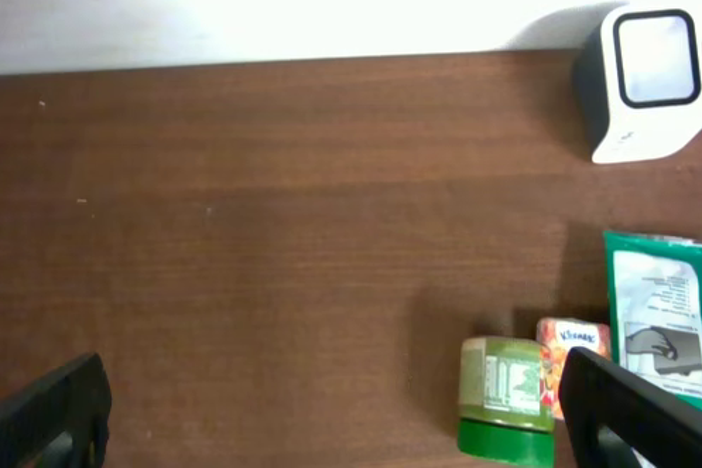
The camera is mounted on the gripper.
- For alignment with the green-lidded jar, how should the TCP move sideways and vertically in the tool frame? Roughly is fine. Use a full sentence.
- Depth aside, aligning with the green-lidded jar needs a move of 12 centimetres to the right and 19 centimetres down.
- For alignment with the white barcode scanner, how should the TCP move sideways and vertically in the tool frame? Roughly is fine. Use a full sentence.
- Depth aside, aligning with the white barcode scanner needs a move of 26 centimetres to the right and 0 centimetres up.
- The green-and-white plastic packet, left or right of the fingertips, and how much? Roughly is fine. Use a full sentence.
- For the fingers to line up with the green-and-white plastic packet, the hand should shift 28 centimetres to the right.
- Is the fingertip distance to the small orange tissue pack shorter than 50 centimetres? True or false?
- True.
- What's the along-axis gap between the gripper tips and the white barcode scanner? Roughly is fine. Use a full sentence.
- To be level with the white barcode scanner, the gripper must still advance 34 centimetres.
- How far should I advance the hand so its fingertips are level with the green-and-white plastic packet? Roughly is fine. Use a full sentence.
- Counting only the direction the gripper points, the green-and-white plastic packet is ahead of the jaw tips by 21 centimetres.
